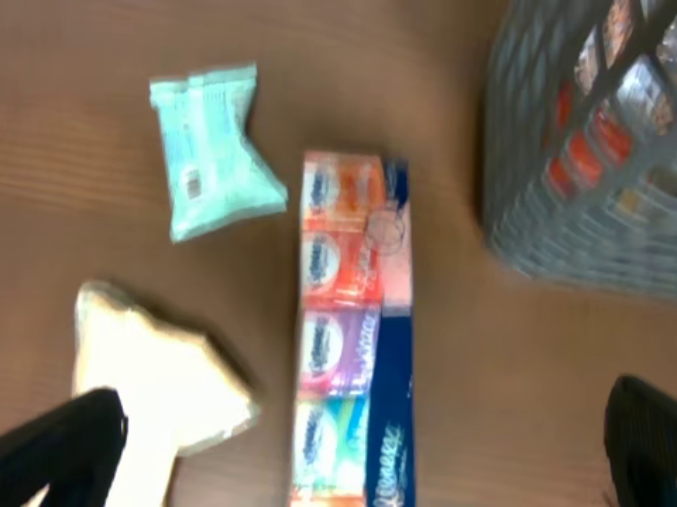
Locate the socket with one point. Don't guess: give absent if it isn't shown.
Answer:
absent
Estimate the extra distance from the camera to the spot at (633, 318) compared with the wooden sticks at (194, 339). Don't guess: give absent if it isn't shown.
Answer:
absent
What distance is the spot at (233, 357) from the camera at?
Answer:
Roughly 0.324 m.
